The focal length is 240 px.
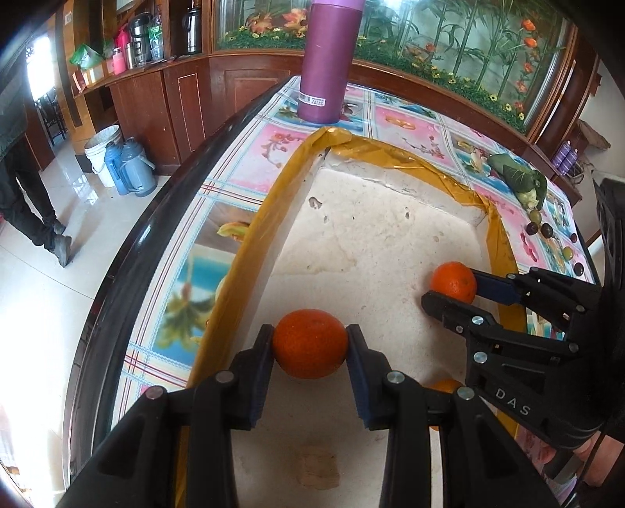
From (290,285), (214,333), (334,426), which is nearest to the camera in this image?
(214,333)

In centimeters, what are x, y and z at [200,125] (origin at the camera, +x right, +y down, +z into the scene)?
(-59.6, -79.8, 105.8)

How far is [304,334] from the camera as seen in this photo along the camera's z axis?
0.100 meters

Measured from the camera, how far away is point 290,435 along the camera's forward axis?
0.110 meters

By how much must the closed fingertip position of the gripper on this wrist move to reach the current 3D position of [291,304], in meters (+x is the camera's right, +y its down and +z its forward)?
(-0.010, -0.013, 0.018)

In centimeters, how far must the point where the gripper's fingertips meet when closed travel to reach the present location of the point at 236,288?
4.8

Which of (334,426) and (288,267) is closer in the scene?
(334,426)

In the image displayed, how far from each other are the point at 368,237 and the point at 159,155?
1.462 meters

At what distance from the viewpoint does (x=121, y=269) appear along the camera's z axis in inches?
5.62

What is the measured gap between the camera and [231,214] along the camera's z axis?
0.589 feet

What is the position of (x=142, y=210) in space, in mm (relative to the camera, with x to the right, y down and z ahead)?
(-953, -336, 1111)

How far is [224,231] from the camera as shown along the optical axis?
17.1 centimetres

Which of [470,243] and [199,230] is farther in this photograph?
[470,243]

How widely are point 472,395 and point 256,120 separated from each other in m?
0.324

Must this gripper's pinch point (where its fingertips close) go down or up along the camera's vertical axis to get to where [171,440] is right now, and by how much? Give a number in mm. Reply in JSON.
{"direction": "down", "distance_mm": 20}

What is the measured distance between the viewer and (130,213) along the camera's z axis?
42.98 inches

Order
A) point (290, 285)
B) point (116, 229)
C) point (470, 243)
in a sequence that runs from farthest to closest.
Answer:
1. point (116, 229)
2. point (470, 243)
3. point (290, 285)

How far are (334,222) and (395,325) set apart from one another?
9.0 cm

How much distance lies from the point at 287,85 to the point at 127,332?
0.438m

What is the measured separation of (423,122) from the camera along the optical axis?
33.2 centimetres

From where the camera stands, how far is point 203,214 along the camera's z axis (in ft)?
0.569

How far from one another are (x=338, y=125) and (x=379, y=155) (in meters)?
0.146

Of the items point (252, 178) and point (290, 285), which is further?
point (252, 178)

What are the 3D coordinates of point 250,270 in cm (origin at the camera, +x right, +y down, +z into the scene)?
(-3.0, 0.0, 11.9)

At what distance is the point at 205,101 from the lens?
95.7cm

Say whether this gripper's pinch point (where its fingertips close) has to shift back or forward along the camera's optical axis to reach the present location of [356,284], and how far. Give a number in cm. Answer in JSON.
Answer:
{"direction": "forward", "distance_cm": 3.1}

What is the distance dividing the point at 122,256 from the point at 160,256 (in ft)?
0.139
